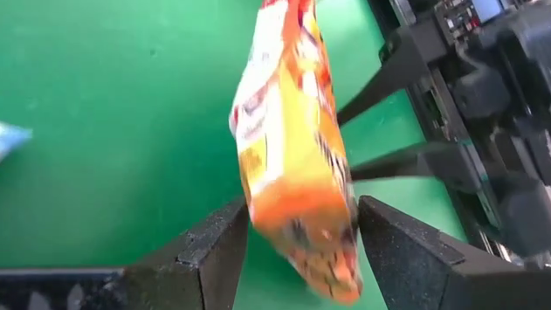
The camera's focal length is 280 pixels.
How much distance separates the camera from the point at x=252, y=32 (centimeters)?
That's 21.1 centimeters.
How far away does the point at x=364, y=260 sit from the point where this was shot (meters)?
0.216 meters from the camera.
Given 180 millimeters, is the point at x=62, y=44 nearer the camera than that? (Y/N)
Y
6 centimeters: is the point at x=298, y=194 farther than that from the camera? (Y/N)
Y
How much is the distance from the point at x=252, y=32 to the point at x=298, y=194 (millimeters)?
167 millimeters or so.
